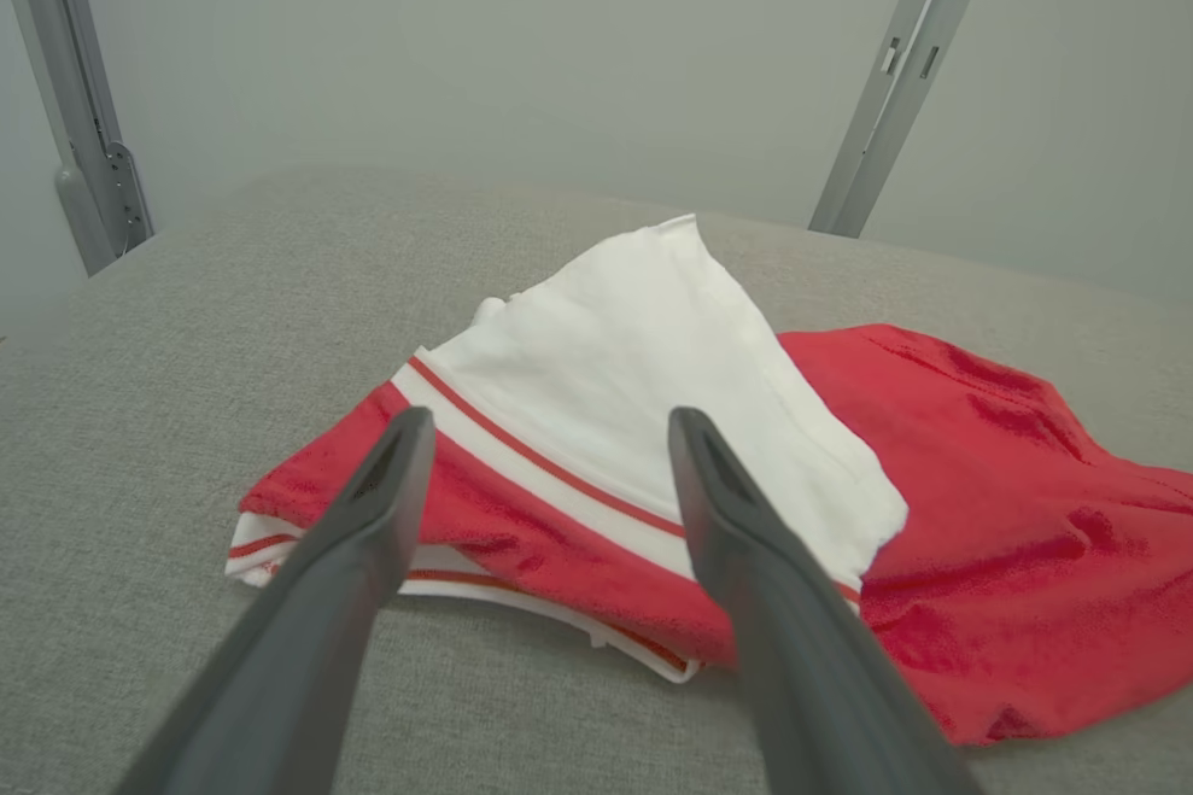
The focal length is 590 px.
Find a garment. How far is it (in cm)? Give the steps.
Pixel: (636, 338)
Edges: (426, 350), (680, 679)
Apparent size = sqrt((680 - 426)^2 + (679 - 350)^2) = 416 px
Physical size ≈ 13.7 cm
Distance = focal length * physical size / apparent size = 590 * 13.7 / 416 = 19.4 cm
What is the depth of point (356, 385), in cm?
26.3
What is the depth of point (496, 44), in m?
0.704
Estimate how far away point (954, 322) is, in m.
0.366
